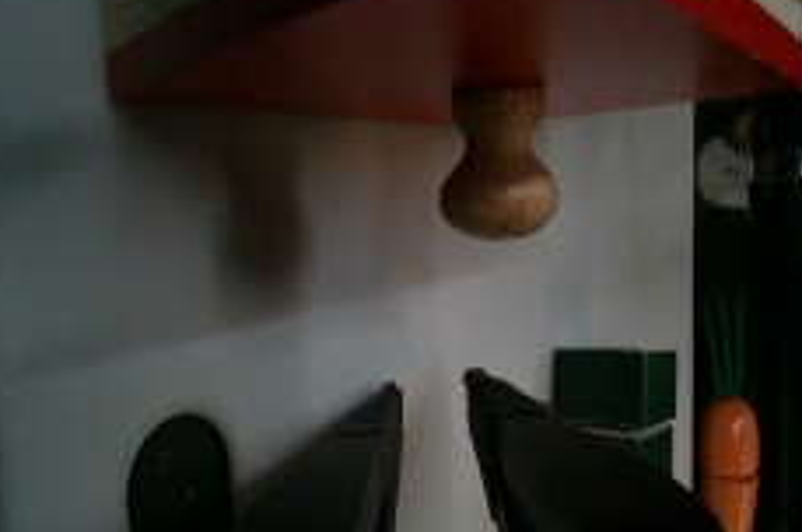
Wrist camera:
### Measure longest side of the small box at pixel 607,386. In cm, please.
4.2 centimeters

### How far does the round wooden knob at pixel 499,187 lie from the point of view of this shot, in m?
0.096 meters

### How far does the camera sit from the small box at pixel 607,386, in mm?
189 millimeters

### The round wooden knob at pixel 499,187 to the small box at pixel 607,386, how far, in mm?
111 millimeters

